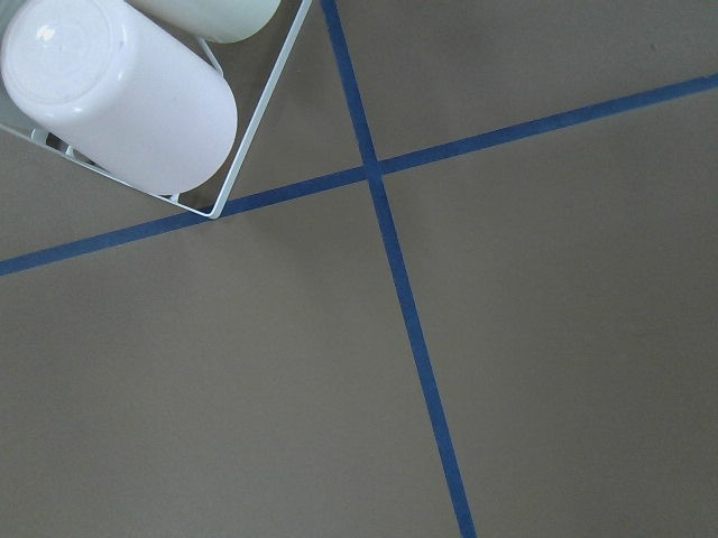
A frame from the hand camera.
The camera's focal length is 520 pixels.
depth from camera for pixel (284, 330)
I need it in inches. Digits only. 13.9
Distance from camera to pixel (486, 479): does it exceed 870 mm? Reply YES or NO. NO.
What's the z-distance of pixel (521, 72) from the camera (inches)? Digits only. 13.9
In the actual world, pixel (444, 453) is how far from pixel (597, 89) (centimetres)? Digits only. 26.6
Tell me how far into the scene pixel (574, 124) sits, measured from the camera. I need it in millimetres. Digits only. 352
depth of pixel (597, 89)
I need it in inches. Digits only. 13.9
